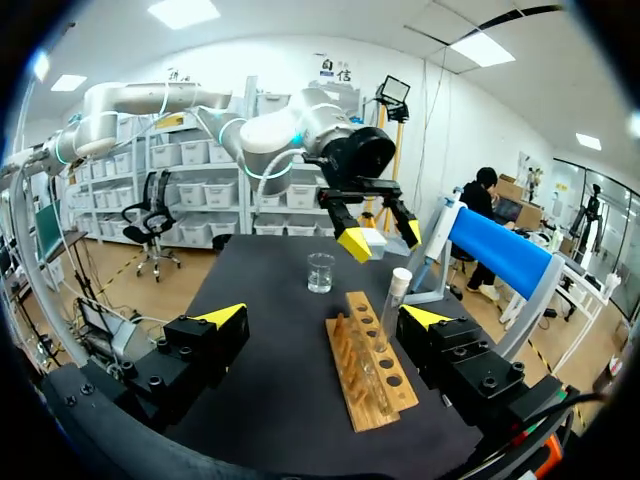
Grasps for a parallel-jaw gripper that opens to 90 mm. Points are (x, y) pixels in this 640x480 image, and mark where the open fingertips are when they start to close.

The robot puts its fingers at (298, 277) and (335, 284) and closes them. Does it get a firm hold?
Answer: No

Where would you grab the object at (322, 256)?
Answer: [[303, 268], [337, 271]]

